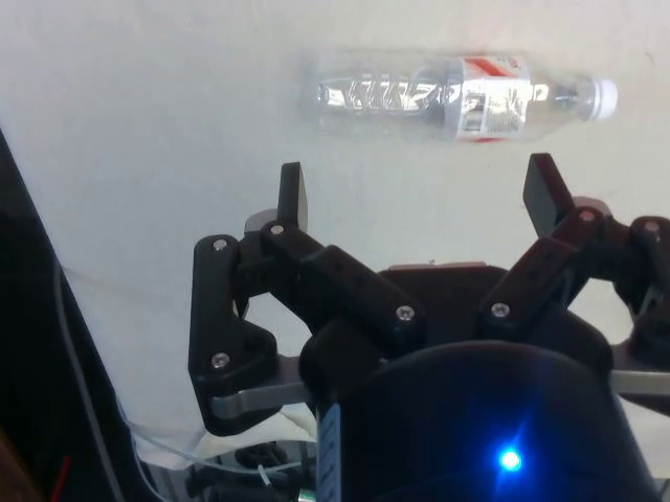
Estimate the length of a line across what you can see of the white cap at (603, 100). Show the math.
Real span ≈ 3.0 cm
Edges: (602, 119), (605, 79)
Apparent span = sqrt((605 - 602)^2 + (119 - 79)^2) = 40 px
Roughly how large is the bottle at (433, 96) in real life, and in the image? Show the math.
Real span ≈ 23.5 cm
Edges: (310, 93), (615, 102)
Apparent span = sqrt((615 - 310)^2 + (102 - 93)^2) = 305 px
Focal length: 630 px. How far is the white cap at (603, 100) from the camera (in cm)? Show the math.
Depth = focal length * real span / apparent span = 630 * 3.0 / 40 = 47.2 cm
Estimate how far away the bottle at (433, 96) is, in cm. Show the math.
Depth = focal length * real span / apparent span = 630 * 23.5 / 305 = 48.5 cm
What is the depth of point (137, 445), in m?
0.860
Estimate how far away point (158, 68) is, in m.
0.508
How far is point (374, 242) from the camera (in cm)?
62.6
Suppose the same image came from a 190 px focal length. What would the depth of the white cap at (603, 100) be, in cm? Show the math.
Depth = focal length * real span / apparent span = 190 * 3.0 / 40 = 14.2 cm
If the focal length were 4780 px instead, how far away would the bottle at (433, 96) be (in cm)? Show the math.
Depth = focal length * real span / apparent span = 4780 * 23.5 / 305 = 368.3 cm
